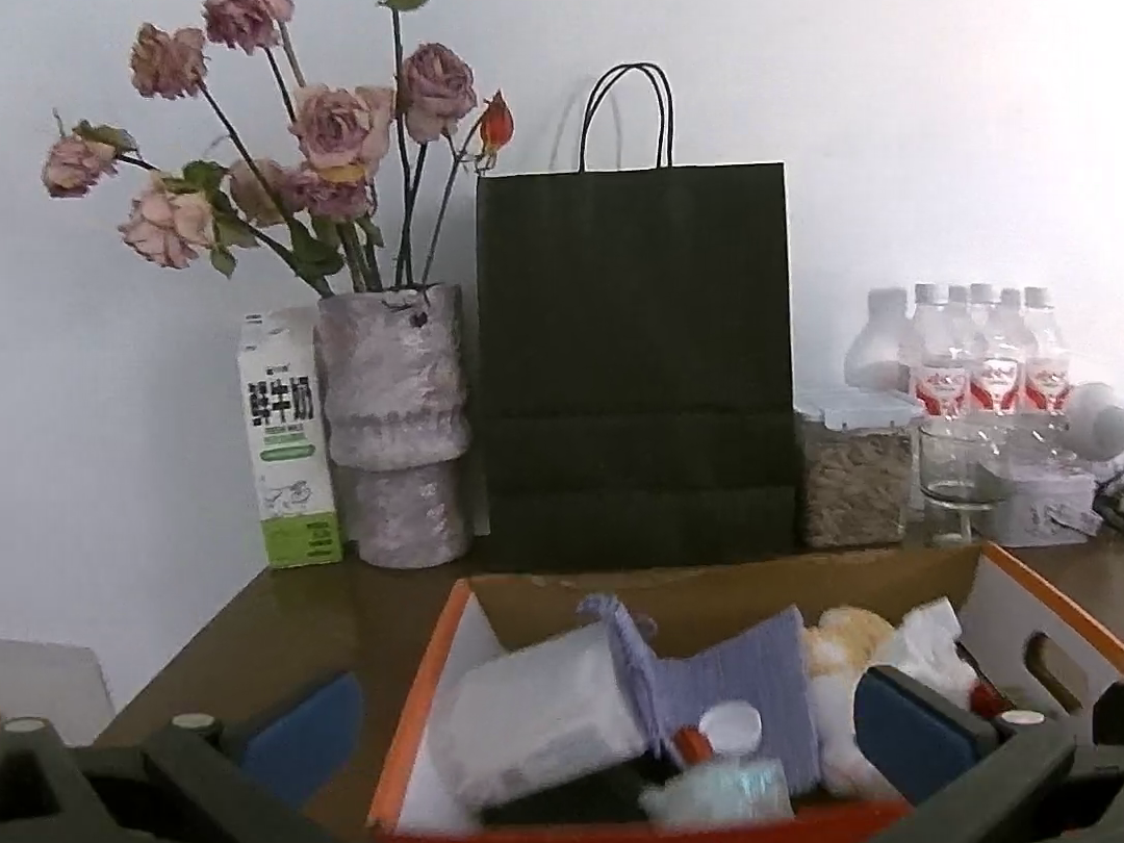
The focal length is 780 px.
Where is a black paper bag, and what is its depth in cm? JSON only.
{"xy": [637, 347], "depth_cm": 61.7}
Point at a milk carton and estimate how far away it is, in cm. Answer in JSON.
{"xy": [288, 451], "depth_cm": 65.7}
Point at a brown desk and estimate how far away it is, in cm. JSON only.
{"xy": [325, 618], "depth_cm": 57.4}
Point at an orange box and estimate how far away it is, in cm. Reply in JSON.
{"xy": [429, 701], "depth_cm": 32.5}
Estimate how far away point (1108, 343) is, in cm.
71.4
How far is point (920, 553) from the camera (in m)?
0.455
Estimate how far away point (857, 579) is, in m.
0.457
